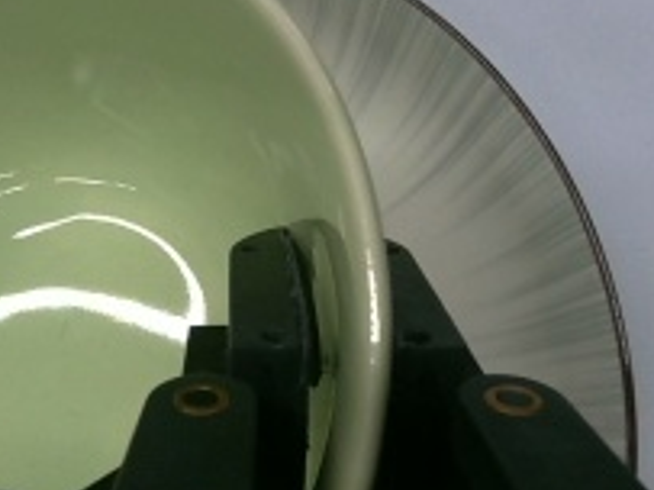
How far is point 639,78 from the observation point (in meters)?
0.144

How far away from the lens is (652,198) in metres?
0.138

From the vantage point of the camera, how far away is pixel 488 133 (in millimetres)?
118

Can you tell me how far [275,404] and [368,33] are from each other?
0.080 m

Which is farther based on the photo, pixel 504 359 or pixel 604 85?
pixel 604 85

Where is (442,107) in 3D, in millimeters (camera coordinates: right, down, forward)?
(19, -23, 123)

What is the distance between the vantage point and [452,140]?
0.123 metres

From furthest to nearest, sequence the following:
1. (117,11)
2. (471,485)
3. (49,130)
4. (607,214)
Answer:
(607,214)
(49,130)
(117,11)
(471,485)

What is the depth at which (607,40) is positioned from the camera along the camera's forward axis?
0.147 meters

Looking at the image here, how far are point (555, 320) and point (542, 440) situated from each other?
2.03 inches

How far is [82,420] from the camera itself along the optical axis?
0.114 metres

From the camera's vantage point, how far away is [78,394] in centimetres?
11.5

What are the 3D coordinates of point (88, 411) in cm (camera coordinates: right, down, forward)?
(-4.0, 2.8, 11.5)

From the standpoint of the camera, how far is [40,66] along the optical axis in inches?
3.94

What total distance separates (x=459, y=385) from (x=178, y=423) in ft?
0.093

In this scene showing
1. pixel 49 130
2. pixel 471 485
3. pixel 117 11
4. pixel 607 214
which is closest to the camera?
pixel 471 485

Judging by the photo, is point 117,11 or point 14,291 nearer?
point 117,11

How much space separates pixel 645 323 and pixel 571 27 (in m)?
0.061

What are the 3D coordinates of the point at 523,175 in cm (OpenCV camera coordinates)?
(3.0, -1.1, 11.4)

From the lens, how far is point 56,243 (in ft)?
0.399

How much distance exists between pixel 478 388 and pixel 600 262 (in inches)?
1.72

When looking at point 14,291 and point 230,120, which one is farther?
point 14,291
